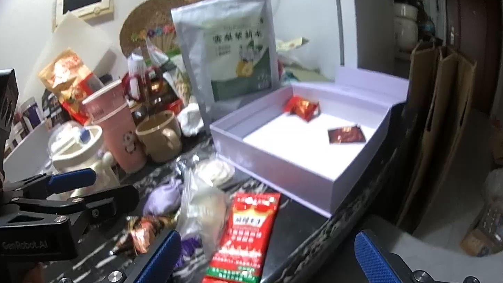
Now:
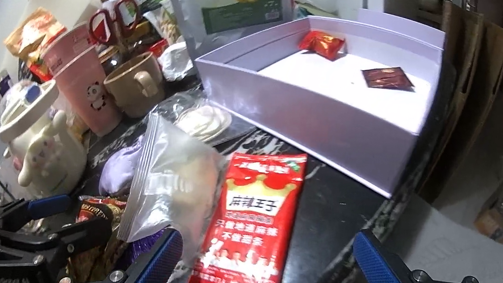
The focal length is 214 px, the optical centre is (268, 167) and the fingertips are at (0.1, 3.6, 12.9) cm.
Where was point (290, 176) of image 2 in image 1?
[270, 206]
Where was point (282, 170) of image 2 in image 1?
[265, 202]
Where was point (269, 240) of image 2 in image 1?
[257, 239]
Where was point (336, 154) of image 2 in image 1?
[297, 193]
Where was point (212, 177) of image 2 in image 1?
[223, 208]
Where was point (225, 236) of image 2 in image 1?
[233, 238]
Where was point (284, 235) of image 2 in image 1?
[266, 237]
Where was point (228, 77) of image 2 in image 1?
[233, 142]
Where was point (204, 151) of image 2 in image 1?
[218, 193]
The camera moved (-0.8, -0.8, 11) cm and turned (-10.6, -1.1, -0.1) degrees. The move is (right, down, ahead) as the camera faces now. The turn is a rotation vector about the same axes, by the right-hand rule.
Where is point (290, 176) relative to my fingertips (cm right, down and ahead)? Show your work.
Match in image 1: (270, 206)
Lens distortion: small
Corrected for the turn = (270, 206) rotated by (10.6, 1.1, 0.1) degrees = (274, 166)
Shift in x = 274 - 290 = -16 px
Pixels from centre = 274 - 268 = 6 px
Depth = (focal length · move right - pixels from centre · move ahead) / shift = (214 · (-0.8) - 6 · 11) / (-16) = (-171.2 - 66) / (-16) = -237.2 / (-16) = 14.8 cm
Right of the camera = (x - centre x) · depth / focal length = (290 - 268) · 14.8 / 214 = 1.5 cm
Down from the camera = (y - centre y) · depth / focal length = (176 - 167) · 14.8 / 214 = 0.6 cm
Offset = (right, down, depth) - fingertips = (1.5, 0.6, 14.8) - (0.1, 3.6, 12.9) = (1.4, -3.0, 1.9) cm
Is that point where the fingertips would close? no
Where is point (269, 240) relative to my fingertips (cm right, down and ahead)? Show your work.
Match in image 1: (257, 239)
Lens distortion: small
Corrected for the turn = (257, 239) rotated by (10.6, 1.1, 0.1) degrees = (261, 197)
Shift in y = 197 - 240 = -43 px
Pixels from centre = 197 - 167 = 30 px
Depth = (focal length · move down - pixels from centre · move ahead) / shift = (214 · (-0.8) - 30 · 11) / (-43) = (-171.2 - 330) / (-43) = -501.2 / (-43) = 11.7 cm
Right of the camera ≈ 0.1 cm
Down from the camera ≈ 4.2 cm
Offset = (right, down, depth) - fingertips = (0.1, 4.2, 11.7) - (0.1, 3.6, 12.9) = (0.0, 0.6, -1.2) cm
Is that point where the fingertips would close? yes
